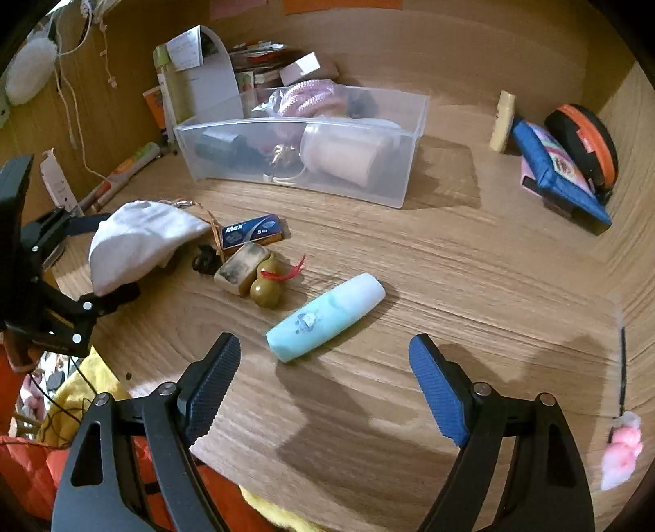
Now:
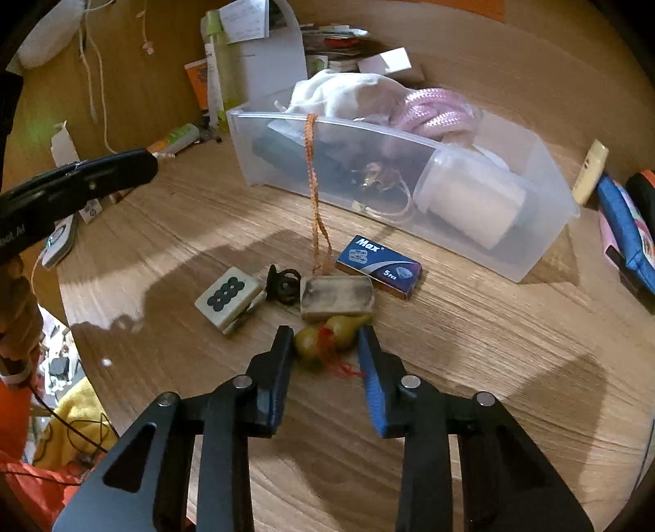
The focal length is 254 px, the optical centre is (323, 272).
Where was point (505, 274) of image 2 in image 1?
[386, 204]
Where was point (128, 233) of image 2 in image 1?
hidden
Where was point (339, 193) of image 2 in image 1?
[256, 172]
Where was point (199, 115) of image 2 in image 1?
[159, 134]
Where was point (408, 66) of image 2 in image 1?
[318, 66]
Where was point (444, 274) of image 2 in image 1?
[329, 210]
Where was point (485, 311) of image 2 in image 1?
[362, 229]
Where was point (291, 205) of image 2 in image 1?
[224, 188]
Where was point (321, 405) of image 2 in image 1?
[230, 298]
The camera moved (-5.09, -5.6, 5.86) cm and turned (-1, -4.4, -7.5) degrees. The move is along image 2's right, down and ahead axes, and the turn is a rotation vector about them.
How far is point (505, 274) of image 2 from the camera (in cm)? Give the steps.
Match in image 1: (386, 204)
Lens distortion: too large to triangulate
Depth ≈ 14.5 cm
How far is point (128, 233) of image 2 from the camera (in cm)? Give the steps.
Match in image 1: hidden, so can't triangulate
Depth ≈ 20.2 cm
